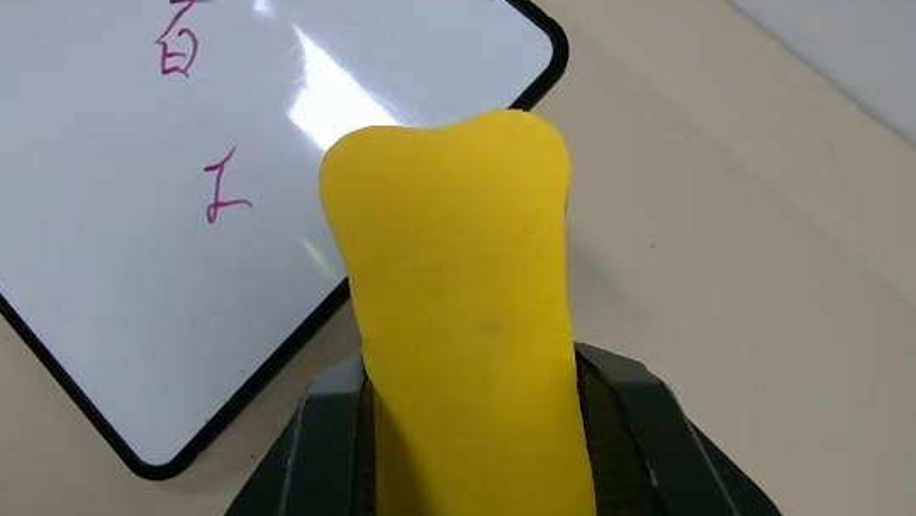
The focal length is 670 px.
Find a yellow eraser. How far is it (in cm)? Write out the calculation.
Pixel: (465, 350)
Endpoints: (365, 364), (573, 340)
Span in the image = sqrt((573 - 365)**2 + (364 - 340)**2) = 209 px
Real span ~ 2.8 cm
Depth = focal length * real span / span in the image = 670 * 2.8 / 209 = 9.0 cm
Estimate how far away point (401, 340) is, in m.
0.090
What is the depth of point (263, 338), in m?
0.218
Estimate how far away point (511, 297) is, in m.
0.089
